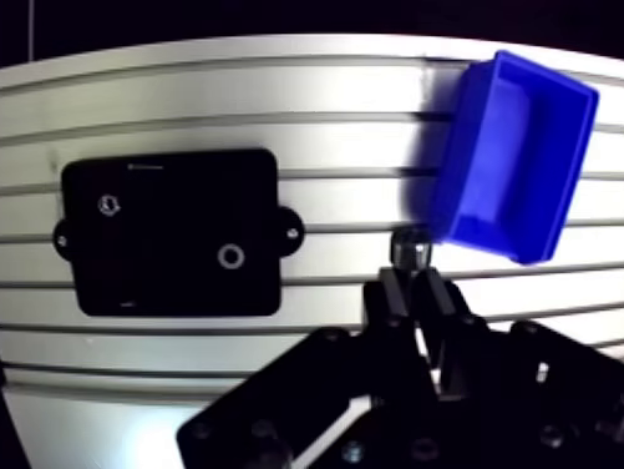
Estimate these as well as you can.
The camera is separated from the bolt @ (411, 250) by 16.7cm.
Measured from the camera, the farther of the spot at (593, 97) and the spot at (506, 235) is the spot at (506, 235).
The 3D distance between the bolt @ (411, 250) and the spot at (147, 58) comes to 32.6cm.
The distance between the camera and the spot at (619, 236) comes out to 44.8cm.
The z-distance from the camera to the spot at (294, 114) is 41.1cm.
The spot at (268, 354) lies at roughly 46.3cm from the camera.
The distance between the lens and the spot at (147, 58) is 38.6cm.
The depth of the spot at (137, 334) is 45.3cm.
